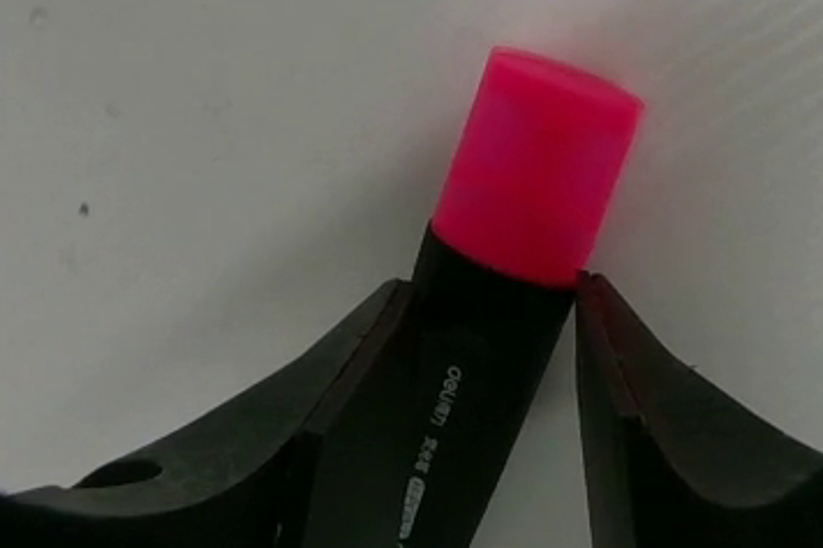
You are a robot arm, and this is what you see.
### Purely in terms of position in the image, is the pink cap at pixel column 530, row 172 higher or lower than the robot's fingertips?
Higher.

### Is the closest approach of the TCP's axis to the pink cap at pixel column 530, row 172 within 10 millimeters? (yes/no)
No.

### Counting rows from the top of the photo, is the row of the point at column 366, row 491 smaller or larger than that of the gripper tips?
Larger.

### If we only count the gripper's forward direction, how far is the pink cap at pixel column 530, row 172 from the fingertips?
0.7 centimeters.

